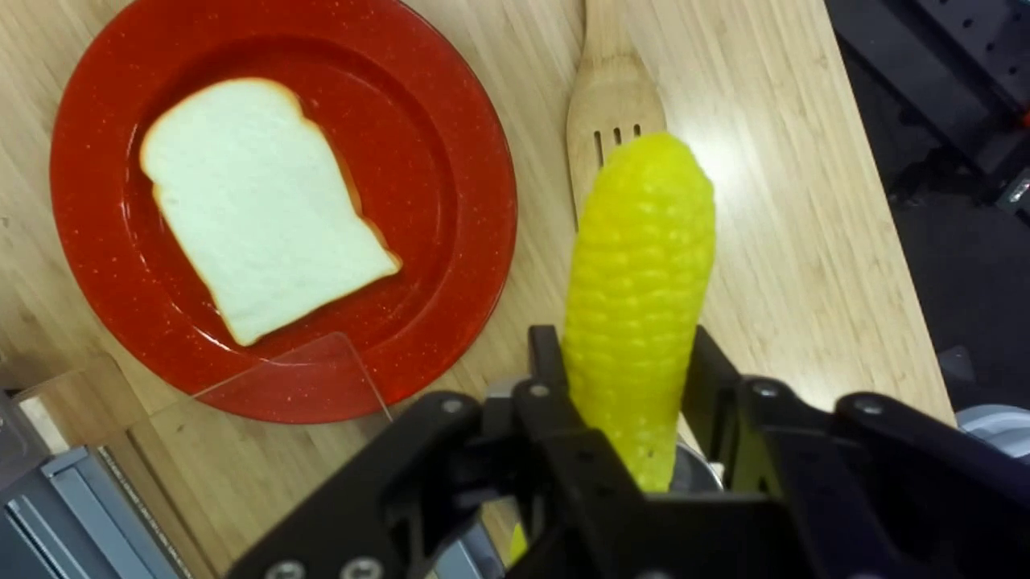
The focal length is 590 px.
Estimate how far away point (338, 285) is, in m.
0.344
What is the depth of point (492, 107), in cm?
32.4
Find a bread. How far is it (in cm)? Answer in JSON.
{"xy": [257, 201], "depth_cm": 33.0}
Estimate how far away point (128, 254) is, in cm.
34.1
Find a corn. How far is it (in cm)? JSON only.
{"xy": [640, 282], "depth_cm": 13.7}
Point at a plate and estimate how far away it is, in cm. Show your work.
Location: (406, 160)
Edges: (55, 211), (516, 211)
Size in pixels = 516 - 55 = 461 px
Real size ~ 25.8 cm
Depth = focal length * real size / size in pixels = 590 * 25.8 / 461 = 33.0 cm
